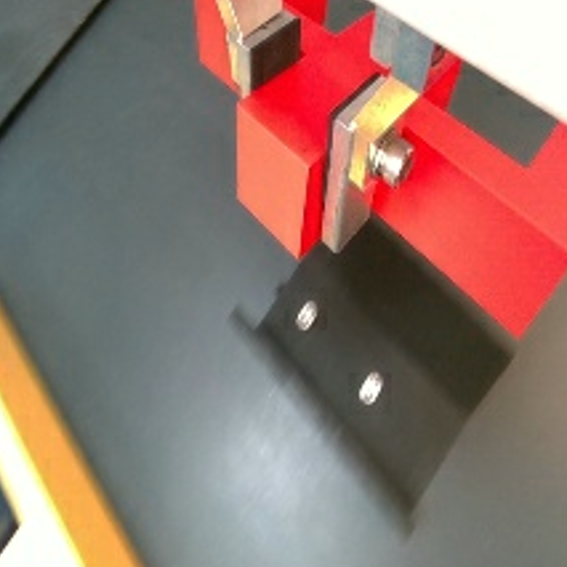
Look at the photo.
true distance the spot at 488,81 to the spot at 435,83 (centimetres): 15
shallower of the spot at 488,81 and the spot at 379,256: spot at 379,256
est. distance the spot at 33,288 to the spot at 379,256 (centimetres): 26
the spot at 33,288 distance from lens (centimetres): 32
the spot at 262,389 observed depth (centimetres): 27
the spot at 435,83 range from camera (centimetres): 17
